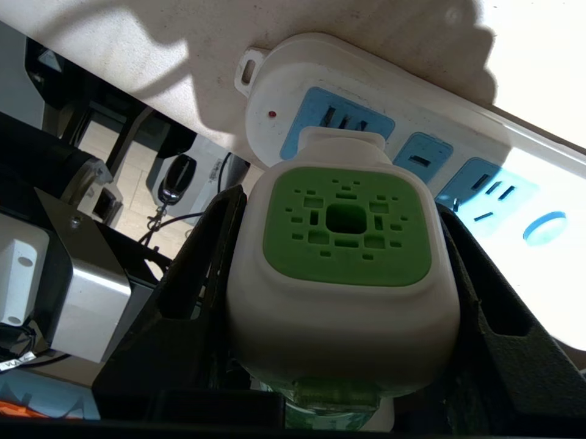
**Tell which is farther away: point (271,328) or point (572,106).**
point (572,106)

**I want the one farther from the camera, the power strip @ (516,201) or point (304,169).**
power strip @ (516,201)

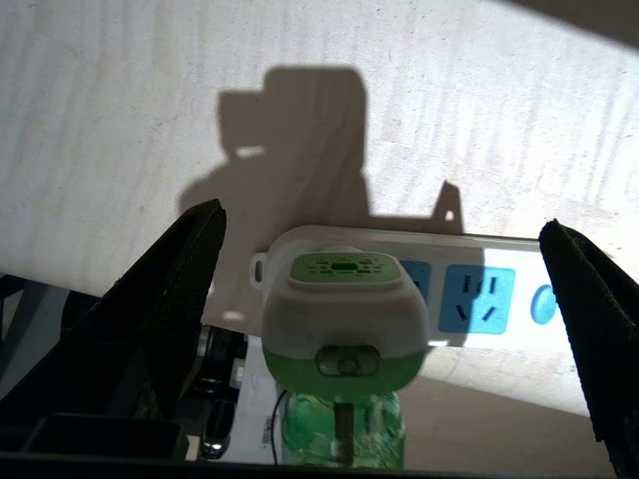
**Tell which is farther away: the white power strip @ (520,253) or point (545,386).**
point (545,386)

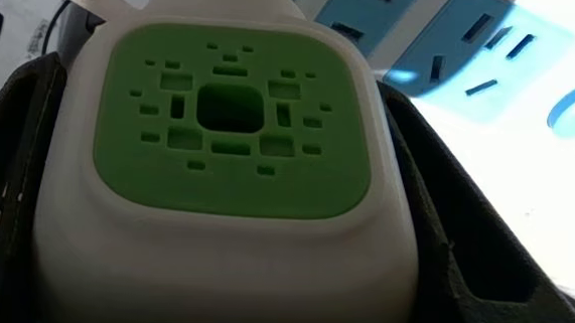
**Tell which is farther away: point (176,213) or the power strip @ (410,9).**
power strip @ (410,9)

